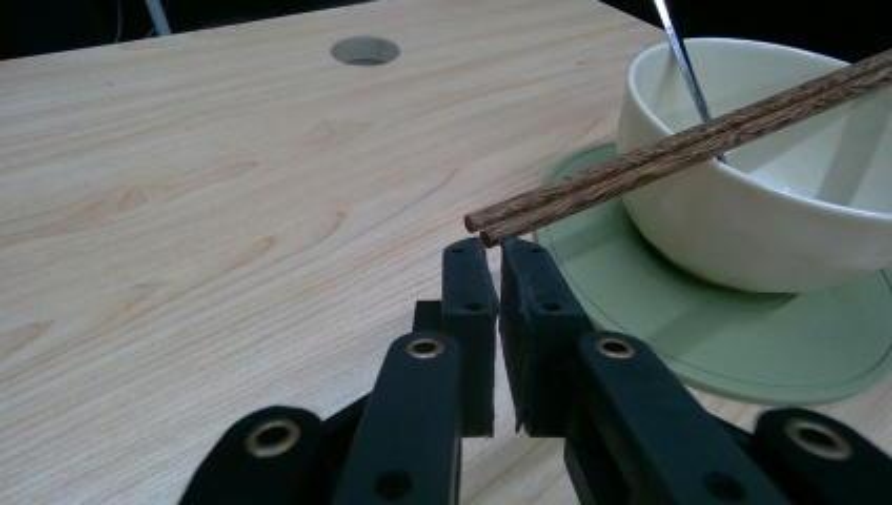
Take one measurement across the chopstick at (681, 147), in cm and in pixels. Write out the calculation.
Physical size ≈ 1.1 cm
Edge pixels: (676, 132), (689, 166)
Size in the image = √((689 − 676)² + (166 − 132)²) = 36 px
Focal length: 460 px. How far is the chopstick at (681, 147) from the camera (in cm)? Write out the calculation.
Distance = focal length × physical size / size in the image = 460 × 1.1 / 36 = 14.1 cm
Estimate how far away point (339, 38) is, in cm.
34.4
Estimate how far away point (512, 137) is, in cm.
26.6
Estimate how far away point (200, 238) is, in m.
0.199
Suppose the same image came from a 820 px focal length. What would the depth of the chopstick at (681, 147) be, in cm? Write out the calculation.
Distance = focal length × physical size / size in the image = 820 × 1.1 / 36 = 25.1 cm
